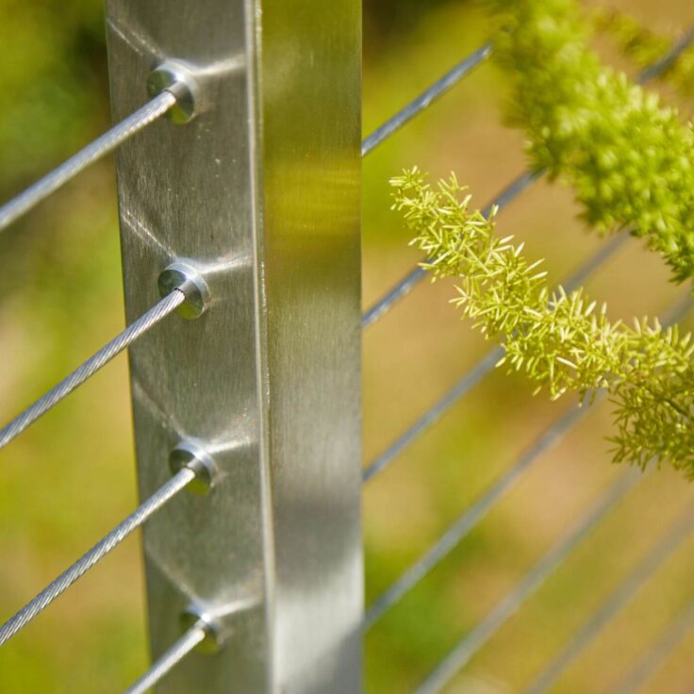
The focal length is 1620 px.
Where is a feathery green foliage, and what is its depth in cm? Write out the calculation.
Location: (555, 326)
Edge pixels: (391, 182), (691, 439)
Span in pixels = √((691 - 391)² + (439 - 182)²) = 395 px
Actual span ≈ 12.0 cm
Distance from the camera = focal length × actual span / span in pixels = 1620 × 12.0 / 395 = 49.2 cm
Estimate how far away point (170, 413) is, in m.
0.539
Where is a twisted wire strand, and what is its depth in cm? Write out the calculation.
Location: (479, 371)
Edge pixels: (362, 479), (624, 234)
Span in pixels = √((624 - 362)² + (479 - 234)²) = 359 px
Actual span ≈ 14.6 cm
Distance from the camera = focal length × actual span / span in pixels = 1620 × 14.6 / 359 = 65.9 cm
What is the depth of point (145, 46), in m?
0.478
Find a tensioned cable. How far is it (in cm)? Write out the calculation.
Location: (487, 499)
Edge pixels: (363, 626), (688, 295)
Span in pixels = √((688 - 363)² + (626 - 295)²) = 464 px
Actual span ≈ 20.3 cm
Distance from the camera = focal length × actual span / span in pixels = 1620 × 20.3 / 464 = 70.9 cm
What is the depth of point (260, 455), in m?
0.527
